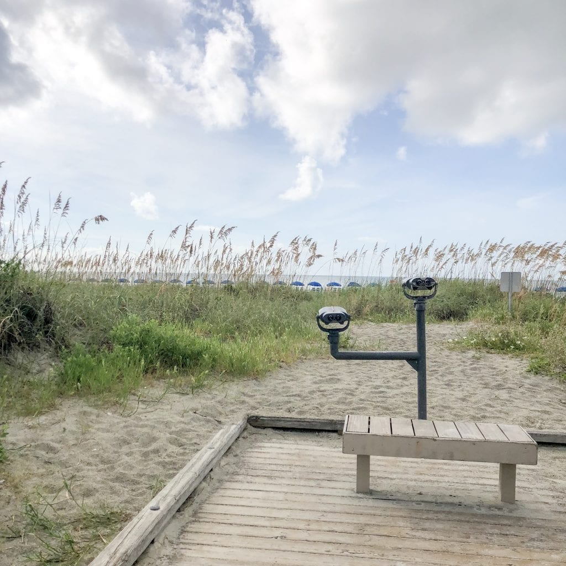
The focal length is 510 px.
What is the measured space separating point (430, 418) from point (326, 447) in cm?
137

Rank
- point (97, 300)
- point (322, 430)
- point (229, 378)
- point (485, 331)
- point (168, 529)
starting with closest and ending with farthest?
point (168, 529) → point (322, 430) → point (229, 378) → point (97, 300) → point (485, 331)

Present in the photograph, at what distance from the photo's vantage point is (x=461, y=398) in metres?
5.38

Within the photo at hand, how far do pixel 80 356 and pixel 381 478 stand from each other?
330 cm

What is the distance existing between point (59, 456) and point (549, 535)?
306cm

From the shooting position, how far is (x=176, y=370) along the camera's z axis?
5.39 metres

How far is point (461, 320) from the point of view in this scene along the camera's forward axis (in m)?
11.9

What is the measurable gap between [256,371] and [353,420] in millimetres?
2951

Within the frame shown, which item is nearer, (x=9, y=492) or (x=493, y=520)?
(x=493, y=520)

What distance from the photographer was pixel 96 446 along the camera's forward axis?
147 inches

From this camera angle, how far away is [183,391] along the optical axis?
5.06m

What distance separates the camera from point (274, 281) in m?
10.9

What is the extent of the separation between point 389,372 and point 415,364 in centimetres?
335

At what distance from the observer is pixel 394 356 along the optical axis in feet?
10.7

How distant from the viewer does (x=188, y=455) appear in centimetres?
372

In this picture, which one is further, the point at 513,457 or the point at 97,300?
the point at 97,300

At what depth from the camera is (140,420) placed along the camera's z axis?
4254 mm

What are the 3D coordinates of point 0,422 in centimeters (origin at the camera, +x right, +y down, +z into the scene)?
(-223, 110, 404)

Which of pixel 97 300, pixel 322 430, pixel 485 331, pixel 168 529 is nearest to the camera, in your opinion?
pixel 168 529

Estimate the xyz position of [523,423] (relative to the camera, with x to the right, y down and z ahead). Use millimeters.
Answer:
(2209, 1294, 4707)

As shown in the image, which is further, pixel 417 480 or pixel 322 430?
pixel 322 430

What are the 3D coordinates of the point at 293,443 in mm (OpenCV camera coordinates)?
(81, 1205, 3840)

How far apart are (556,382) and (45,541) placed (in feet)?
18.7
